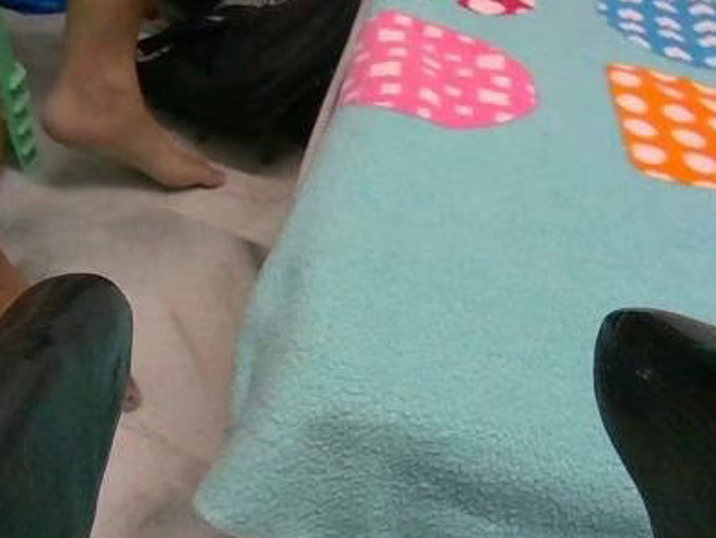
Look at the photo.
the pale floor near column 184, row 300 depth (from camera): 83.4 cm
the spot at pixel column 649, row 117 z-depth: 44.3 cm
far object the spot at pixel column 443, row 126 vs the spot at pixel column 164, row 206: the spot at pixel column 164, row 206
lens-to-spot at pixel column 463, row 527 distance: 23.8 cm
real distance the spot at pixel column 443, row 126 to the pale floor near column 184, row 300: 51.7 cm
depth diff the spot at pixel column 308, row 217 - the spot at pixel column 467, row 429: 7.6 cm
range to the spot at pixel column 399, row 92: 40.8 cm
Euclidean distance the spot at pixel column 467, row 429 to the spot at pixel column 399, row 92: 22.3 cm
